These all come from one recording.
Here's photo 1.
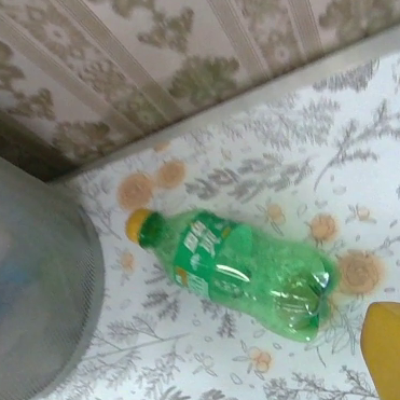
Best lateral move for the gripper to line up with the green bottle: right.
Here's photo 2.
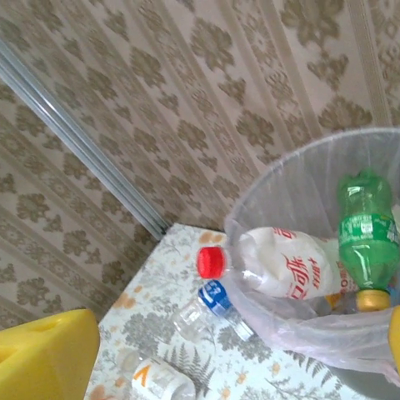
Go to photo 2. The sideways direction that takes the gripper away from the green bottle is left.
